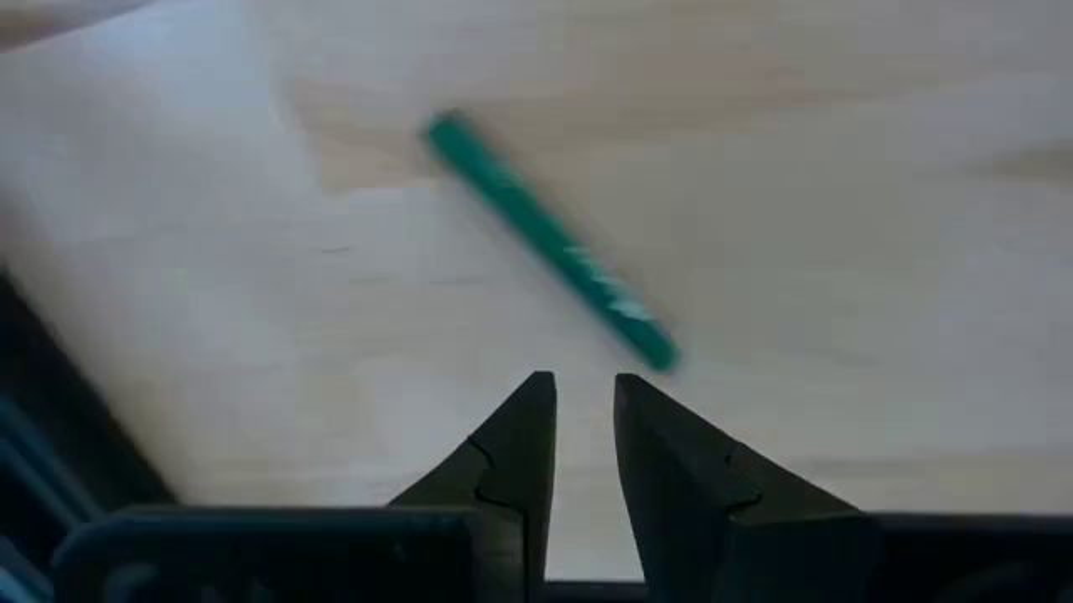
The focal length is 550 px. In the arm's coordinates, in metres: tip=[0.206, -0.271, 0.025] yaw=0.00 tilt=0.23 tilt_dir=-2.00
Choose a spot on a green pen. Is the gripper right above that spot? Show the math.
Green pen: pixel (550, 240)
Going straight down, the gripper lands at: (593, 329)
Error right in the picture ≈ -0.010 m
Error up in the picture ≈ 0.024 m
Picture right, in the arm's axes = (cos(yaw), sin(yaw)) = (cos(0.00), sin(0.00)) = (1.000, 0.000)
Picture up, in the arm's axes = (-sin(yaw), cos(yaw)) = (0.000, 1.000)
Move = error right · picture right + error up · picture up = -0.010 · (1.000, 0.000) + 0.024 · (0.000, 1.000) = (-0.010, 0.024) m
New position = tip + move = (0.206, -0.271) + (-0.010, 0.024) = (0.196, -0.247) m
Length of the move = √((-0.010)² + 0.024²) = 0.026 m
Lined up (within 0.02 m)? 0.026 ≥ 0.02, so no
